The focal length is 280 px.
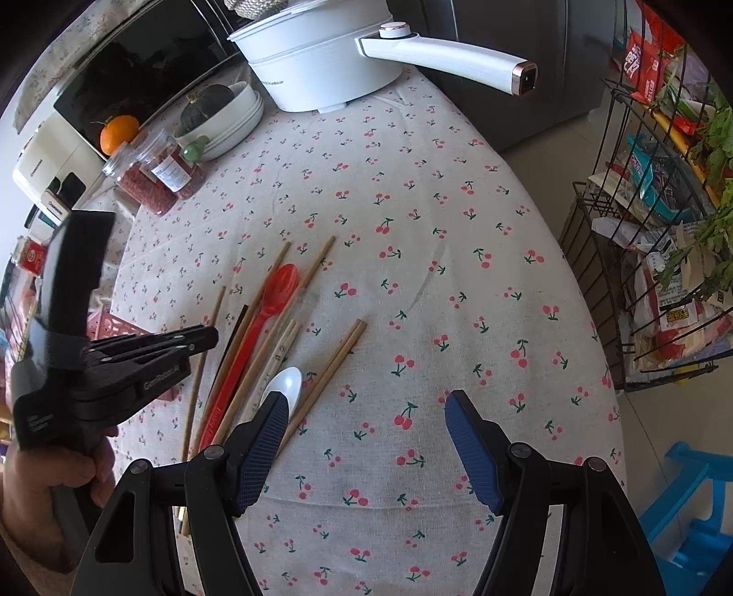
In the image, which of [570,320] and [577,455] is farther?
[570,320]

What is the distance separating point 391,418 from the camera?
177 millimetres

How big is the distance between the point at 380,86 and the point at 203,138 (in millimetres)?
264

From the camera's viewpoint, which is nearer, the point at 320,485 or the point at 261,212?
the point at 320,485

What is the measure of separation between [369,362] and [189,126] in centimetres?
44.4

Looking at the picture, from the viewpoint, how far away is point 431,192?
231mm

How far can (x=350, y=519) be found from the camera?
157 mm

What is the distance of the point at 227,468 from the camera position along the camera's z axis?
0.221 ft

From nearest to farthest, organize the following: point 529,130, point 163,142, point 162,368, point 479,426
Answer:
point 479,426
point 162,368
point 163,142
point 529,130

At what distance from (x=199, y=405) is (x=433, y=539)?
0.737 feet

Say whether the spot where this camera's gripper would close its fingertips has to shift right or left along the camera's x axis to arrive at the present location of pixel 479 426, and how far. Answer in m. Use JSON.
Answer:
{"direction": "right", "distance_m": 0.036}

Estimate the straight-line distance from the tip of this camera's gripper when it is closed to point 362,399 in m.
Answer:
0.061

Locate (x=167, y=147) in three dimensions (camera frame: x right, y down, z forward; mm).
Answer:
(-281, -244, 261)

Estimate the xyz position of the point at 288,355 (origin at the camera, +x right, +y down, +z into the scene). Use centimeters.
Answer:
(-6.2, 2.6, 21.5)

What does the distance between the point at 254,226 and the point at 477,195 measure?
226mm

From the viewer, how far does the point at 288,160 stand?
0.986 feet

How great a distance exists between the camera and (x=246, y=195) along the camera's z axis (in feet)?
0.981

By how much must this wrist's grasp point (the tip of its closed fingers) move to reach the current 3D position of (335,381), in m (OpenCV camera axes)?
(-0.025, 0.006, 0.068)

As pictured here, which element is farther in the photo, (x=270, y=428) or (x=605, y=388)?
(x=605, y=388)

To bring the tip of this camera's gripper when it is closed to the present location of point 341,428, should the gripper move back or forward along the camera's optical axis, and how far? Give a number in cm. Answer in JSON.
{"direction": "forward", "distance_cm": 5.5}

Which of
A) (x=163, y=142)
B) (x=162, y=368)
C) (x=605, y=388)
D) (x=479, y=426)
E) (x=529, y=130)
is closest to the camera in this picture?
(x=479, y=426)

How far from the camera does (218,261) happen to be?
274 millimetres

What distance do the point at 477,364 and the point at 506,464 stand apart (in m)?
0.113

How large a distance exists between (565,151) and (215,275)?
88.3 cm

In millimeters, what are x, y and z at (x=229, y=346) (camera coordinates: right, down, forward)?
(-124, 21, 230)

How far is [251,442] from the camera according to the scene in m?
0.078

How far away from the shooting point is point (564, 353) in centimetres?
15.8
